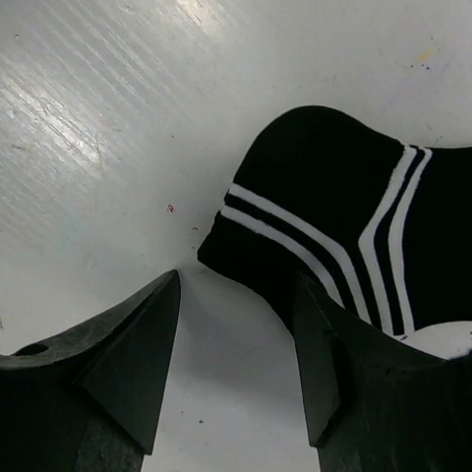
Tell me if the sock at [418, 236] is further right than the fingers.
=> yes
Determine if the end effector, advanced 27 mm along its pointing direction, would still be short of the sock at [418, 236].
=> no
